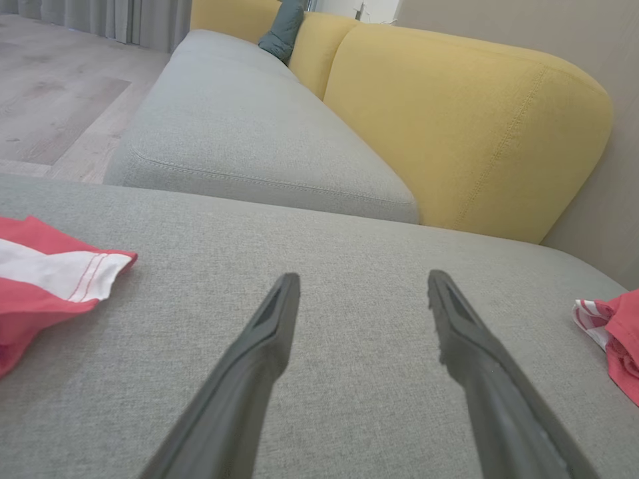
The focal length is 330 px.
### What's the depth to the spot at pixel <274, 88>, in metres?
1.066 m

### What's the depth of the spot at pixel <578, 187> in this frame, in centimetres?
65.3 cm

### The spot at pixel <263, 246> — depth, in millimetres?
300 mm

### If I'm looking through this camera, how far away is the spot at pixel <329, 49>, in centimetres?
151.0 cm

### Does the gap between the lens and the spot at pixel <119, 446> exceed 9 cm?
Yes

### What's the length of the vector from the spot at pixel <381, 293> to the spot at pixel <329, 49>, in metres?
1.535 m

